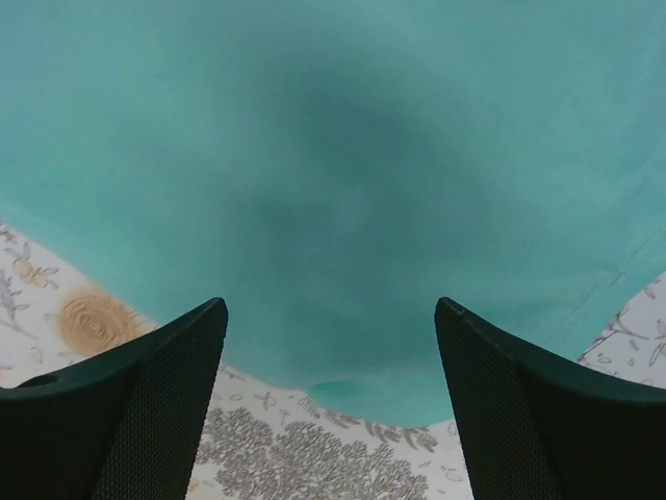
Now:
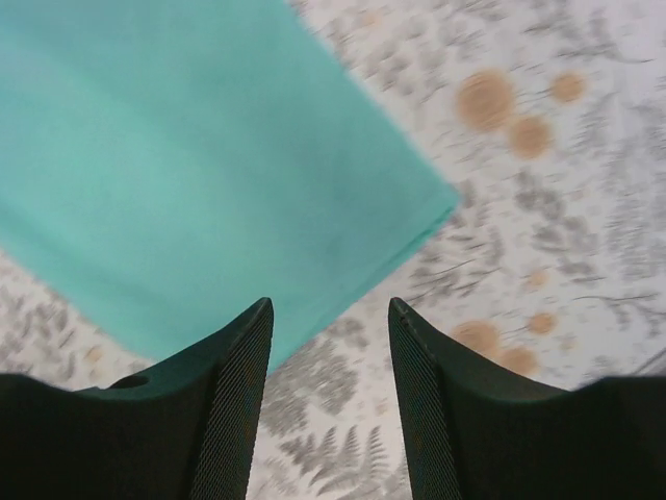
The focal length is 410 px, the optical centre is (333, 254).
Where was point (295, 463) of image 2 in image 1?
out of view
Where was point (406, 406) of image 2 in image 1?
on the gripper
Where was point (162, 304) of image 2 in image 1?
hidden
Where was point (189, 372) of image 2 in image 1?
on the gripper
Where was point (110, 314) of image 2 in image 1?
hidden
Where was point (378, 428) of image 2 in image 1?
out of view
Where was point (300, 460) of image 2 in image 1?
out of view
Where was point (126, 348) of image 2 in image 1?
hidden
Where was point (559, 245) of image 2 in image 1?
out of view
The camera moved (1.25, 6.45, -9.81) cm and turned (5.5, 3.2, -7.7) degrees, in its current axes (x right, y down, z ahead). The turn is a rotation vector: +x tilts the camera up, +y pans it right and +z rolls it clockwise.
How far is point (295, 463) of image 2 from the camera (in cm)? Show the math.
Match in image 1: out of view, so can't triangulate
Estimated depth ~ 36.3 cm
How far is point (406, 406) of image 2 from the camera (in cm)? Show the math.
Match in image 1: it moves with the camera, so can't triangulate
Estimated depth ~ 11.1 cm
